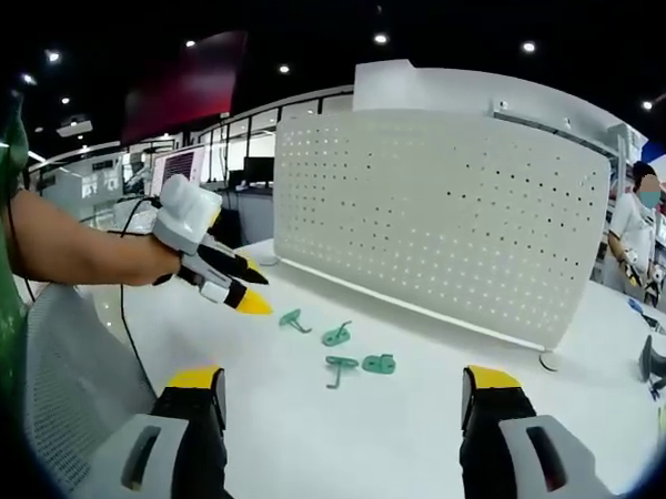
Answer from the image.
Report the point-to-point distance between the pegboard seen at (439, 216) and the spot at (263, 129). -> ~5.09 m
Report the point-to-point distance between the spot at (493, 275) and the spot at (518, 240). -> ~0.08 m
Report the point-to-point distance between the spot at (225, 149) and the spot at (253, 221). -> ~3.93 m
Report the point-to-point distance between the spot at (266, 206) and the spot at (355, 458). -> ~2.29 m
How far into the scene is the pegboard seen at (439, 216), counting from the camera? -> ~0.37 m
Quick one: the spot at (225, 149) or the spot at (253, 221), which is farther out from the camera? -> The spot at (225, 149)
